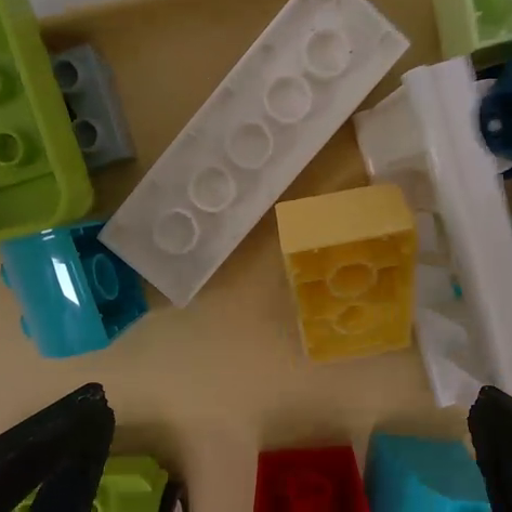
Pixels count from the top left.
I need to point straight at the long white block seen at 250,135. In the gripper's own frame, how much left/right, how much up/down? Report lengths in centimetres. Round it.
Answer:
Left: 1 cm, then up: 5 cm
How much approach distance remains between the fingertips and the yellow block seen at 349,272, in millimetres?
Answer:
25 mm
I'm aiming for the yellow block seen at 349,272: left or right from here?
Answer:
Right
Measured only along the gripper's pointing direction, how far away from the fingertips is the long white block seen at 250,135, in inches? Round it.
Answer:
2 in
